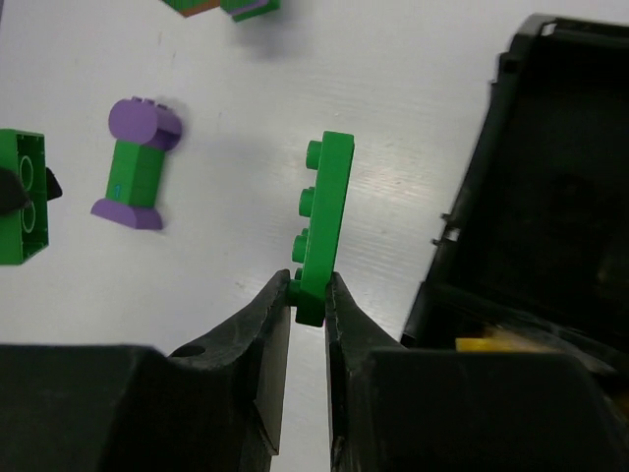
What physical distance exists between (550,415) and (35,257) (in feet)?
1.811

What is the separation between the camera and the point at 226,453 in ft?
0.202

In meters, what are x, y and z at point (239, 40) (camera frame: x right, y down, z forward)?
(-0.075, -0.173, 0.344)

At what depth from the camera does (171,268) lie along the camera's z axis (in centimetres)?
37.2

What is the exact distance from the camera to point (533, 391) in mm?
31

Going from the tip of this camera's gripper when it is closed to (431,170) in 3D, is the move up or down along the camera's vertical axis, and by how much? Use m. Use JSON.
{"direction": "up", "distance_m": 0.064}

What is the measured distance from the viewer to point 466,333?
253mm

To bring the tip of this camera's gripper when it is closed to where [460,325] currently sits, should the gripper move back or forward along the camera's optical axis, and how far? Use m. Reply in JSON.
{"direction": "forward", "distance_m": 0.106}

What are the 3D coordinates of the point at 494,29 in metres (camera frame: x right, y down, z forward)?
(0.119, -0.142, 0.264)

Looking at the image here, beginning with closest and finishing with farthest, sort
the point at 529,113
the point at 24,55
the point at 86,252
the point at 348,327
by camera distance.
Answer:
the point at 348,327
the point at 529,113
the point at 86,252
the point at 24,55

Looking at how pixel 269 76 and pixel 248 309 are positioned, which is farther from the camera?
pixel 269 76

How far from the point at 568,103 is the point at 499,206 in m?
0.078

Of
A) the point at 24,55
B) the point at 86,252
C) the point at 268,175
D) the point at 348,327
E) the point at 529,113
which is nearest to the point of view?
the point at 348,327

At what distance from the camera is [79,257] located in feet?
1.385

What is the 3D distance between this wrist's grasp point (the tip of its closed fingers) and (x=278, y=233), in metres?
0.181

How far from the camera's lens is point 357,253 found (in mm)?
301

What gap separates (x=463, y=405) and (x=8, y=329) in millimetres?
603

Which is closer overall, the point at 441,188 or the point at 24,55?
the point at 441,188

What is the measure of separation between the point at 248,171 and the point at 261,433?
0.928 ft

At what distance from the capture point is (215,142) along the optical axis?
1.156 feet

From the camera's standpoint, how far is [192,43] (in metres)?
0.364

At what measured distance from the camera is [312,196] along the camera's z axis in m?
0.121

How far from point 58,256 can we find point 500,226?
45.8 cm

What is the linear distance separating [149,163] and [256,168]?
109 mm

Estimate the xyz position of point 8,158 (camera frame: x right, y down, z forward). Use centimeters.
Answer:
(-10.5, -2.5, 12.7)

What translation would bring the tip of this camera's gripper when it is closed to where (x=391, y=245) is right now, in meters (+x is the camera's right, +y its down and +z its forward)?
(0.057, -0.010, 0.141)
